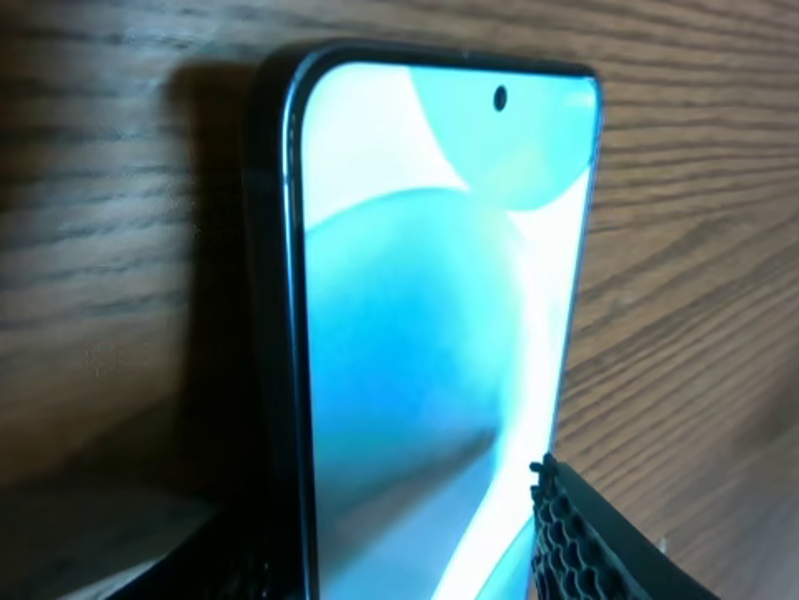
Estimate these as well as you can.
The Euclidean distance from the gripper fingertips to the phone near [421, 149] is 0.06 m.
